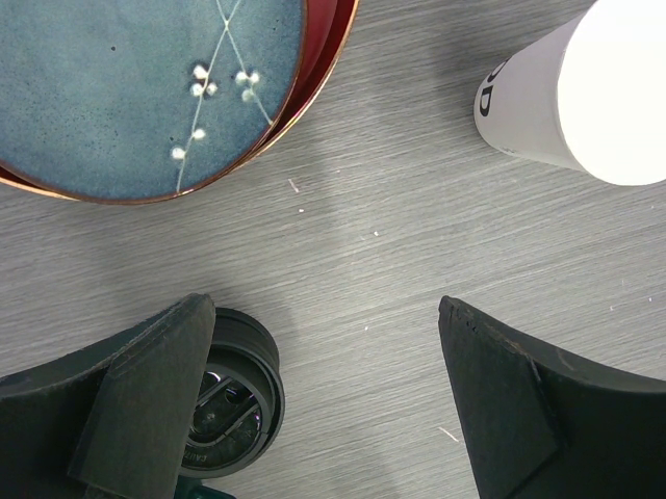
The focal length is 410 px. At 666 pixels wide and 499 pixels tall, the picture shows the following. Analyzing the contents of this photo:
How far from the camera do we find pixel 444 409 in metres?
0.337

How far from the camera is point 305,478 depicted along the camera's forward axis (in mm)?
337

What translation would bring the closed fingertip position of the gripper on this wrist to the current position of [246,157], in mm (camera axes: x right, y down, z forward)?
(-48, -73, 87)

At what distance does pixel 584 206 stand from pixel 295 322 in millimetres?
235

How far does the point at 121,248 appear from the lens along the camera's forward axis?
27.4 centimetres

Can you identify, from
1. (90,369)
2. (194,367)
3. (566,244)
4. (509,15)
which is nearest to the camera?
(90,369)

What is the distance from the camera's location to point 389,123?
0.276 m

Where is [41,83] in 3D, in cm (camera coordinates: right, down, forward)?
(-16.6, -9.5, 22.9)

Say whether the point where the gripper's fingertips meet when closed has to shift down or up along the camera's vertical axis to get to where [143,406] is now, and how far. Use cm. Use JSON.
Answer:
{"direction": "down", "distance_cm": 1.7}

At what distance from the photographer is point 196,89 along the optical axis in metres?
0.241

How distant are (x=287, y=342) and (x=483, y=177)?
0.187m

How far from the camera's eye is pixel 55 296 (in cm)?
27.6

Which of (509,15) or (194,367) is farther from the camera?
(509,15)

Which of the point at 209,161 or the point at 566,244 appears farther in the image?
the point at 566,244

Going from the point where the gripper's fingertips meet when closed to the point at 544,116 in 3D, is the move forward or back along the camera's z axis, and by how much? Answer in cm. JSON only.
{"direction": "forward", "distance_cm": 3.8}

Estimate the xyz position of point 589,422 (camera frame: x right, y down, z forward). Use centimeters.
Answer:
(4.0, 2.7, 6.3)

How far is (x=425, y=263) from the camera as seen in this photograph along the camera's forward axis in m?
0.303

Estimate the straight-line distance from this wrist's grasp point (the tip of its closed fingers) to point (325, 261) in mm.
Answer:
145

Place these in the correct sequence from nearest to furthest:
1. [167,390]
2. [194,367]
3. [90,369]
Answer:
1. [90,369]
2. [167,390]
3. [194,367]

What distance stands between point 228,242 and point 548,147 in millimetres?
202

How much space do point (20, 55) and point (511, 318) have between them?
0.368 m

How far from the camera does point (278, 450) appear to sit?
327mm

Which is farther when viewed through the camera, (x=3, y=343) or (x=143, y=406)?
(x=3, y=343)

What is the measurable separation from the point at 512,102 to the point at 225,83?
0.162 m

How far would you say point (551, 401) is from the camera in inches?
2.94

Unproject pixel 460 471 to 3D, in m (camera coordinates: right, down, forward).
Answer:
(0.111, 0.192, 0.354)

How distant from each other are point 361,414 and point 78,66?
30.7 centimetres
